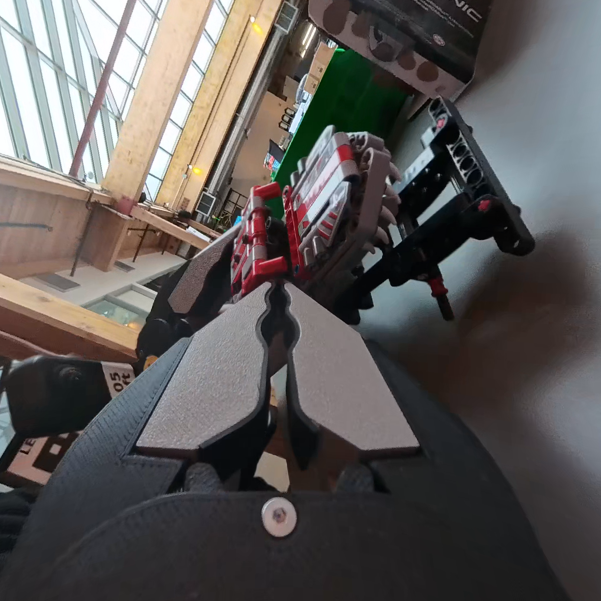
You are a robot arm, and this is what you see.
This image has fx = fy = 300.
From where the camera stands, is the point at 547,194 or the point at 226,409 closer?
the point at 226,409
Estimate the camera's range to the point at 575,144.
~5.3 in
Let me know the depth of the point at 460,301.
~5.9 in
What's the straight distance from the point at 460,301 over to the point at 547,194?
~2.1 in
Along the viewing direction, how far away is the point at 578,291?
~4.2 in
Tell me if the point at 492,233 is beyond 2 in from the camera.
yes
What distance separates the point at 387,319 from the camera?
~7.9 in
